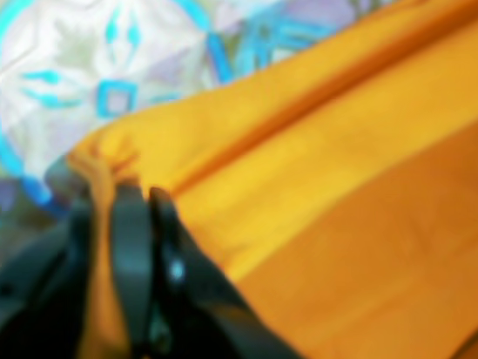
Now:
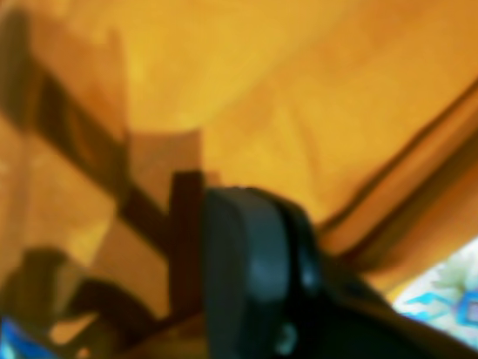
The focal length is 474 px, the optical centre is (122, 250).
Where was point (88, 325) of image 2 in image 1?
out of view
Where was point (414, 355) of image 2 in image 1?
on the gripper
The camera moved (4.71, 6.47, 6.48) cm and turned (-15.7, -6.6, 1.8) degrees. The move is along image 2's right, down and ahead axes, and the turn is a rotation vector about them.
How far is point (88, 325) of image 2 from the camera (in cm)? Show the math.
Match in image 1: out of view, so can't triangulate
Depth by eye ≈ 13.8 cm
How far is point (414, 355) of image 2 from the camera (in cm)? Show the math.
Match in image 1: it moves with the camera, so can't triangulate
Depth by eye ≈ 6.3 cm
